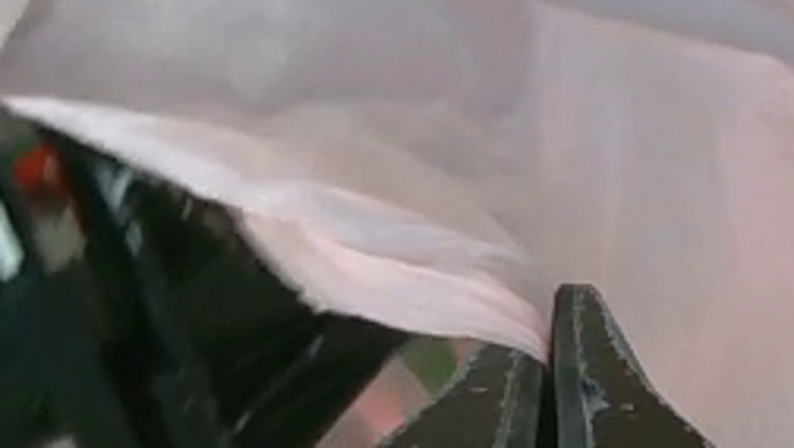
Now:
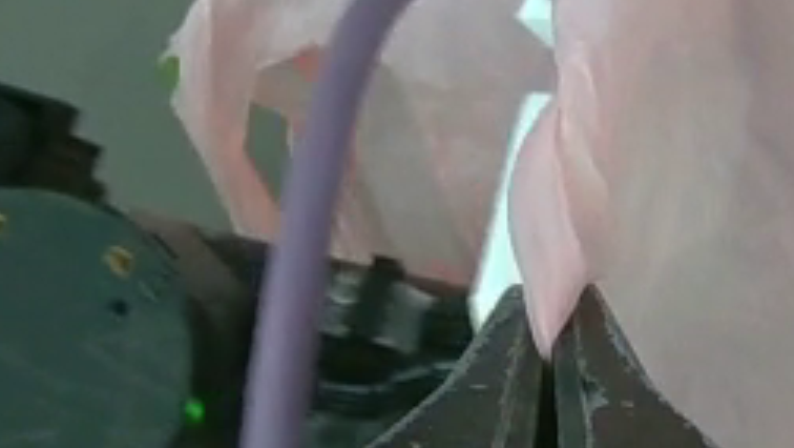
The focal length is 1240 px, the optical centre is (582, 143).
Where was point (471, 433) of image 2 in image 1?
on the gripper
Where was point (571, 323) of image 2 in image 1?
on the gripper
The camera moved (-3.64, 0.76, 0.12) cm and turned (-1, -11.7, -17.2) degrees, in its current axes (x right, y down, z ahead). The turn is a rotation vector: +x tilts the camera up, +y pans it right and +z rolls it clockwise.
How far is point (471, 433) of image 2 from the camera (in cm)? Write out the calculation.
In image 1: it moves with the camera, so can't triangulate
Depth ≈ 9.9 cm
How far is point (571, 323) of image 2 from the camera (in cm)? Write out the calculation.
In image 1: it moves with the camera, so can't triangulate
Depth ≈ 13.3 cm
